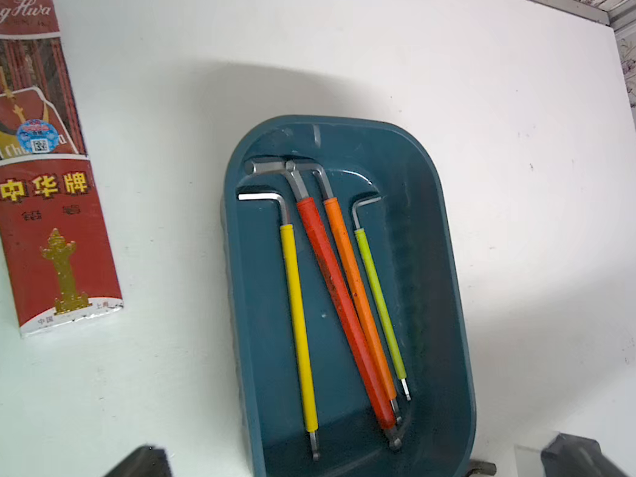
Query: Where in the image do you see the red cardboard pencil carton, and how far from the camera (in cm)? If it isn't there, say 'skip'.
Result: (34, 157), 25 cm
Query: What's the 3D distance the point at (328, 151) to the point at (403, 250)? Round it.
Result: about 10 cm
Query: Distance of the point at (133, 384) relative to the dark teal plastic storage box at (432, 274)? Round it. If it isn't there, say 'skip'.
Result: about 22 cm
